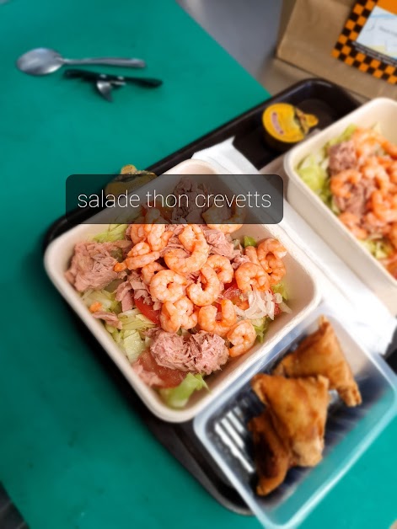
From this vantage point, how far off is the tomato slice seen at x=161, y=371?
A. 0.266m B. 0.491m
B. 0.491m
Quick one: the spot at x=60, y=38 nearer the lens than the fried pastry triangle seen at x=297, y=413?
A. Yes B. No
B. No
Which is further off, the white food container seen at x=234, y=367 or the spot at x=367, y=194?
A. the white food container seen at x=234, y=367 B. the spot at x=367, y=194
B. the spot at x=367, y=194
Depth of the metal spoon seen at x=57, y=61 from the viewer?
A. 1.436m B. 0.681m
B. 0.681m
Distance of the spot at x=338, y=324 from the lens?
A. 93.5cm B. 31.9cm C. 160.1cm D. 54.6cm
D. 54.6cm
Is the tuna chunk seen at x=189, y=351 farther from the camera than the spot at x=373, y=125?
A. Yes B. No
B. No
